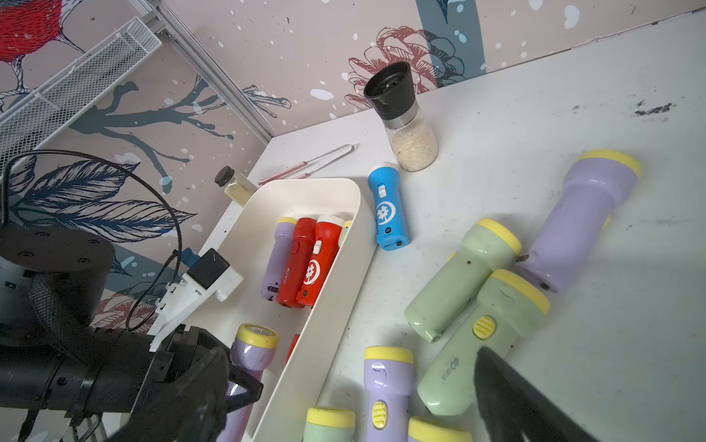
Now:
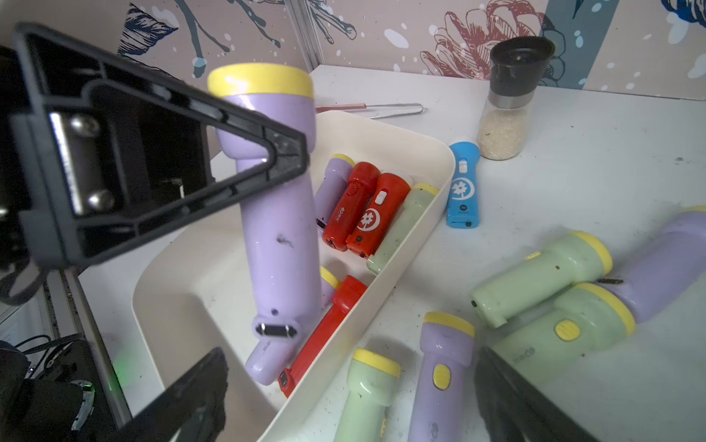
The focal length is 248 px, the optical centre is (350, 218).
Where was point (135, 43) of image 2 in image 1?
[108, 189]
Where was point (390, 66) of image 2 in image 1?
[327, 117]
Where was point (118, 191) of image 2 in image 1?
moved
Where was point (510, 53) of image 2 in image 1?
[383, 83]
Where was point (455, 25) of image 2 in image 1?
[360, 65]
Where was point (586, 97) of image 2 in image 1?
[484, 81]
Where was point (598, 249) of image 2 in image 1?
[498, 232]
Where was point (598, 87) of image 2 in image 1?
[497, 66]
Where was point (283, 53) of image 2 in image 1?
[238, 142]
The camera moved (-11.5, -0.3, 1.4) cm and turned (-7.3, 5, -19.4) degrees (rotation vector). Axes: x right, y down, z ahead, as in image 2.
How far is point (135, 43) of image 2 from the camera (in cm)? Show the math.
In image 1: (108, 189)
Lens distortion: small, but non-square pixels can throw off triangulation
Depth ≈ 45.6 cm
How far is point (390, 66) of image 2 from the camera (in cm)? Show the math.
In image 1: (327, 117)
Lens distortion: small, but non-square pixels can throw off triangulation
Depth ≈ 61.7 cm
